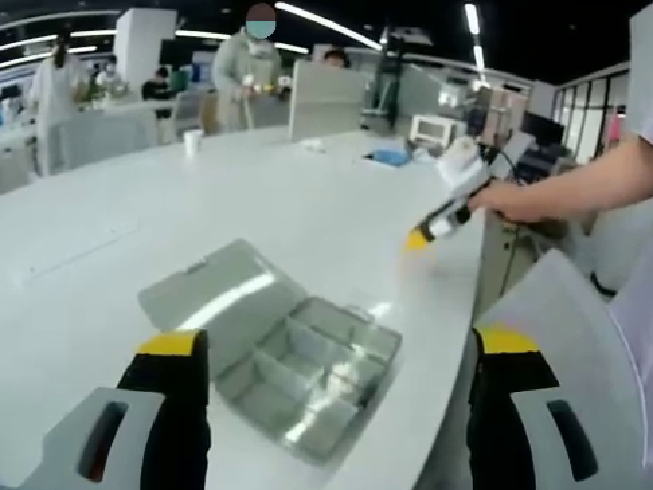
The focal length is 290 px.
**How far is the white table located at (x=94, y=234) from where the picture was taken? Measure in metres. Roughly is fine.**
0.43 metres.

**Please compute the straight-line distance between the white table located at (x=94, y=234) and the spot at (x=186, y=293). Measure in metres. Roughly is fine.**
0.35 metres.

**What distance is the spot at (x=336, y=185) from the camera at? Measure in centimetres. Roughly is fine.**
79 centimetres.

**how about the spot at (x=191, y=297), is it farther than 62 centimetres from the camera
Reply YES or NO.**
NO.

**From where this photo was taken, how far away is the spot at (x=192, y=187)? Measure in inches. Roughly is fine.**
27 inches.

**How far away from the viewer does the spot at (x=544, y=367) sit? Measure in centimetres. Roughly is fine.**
7 centimetres.

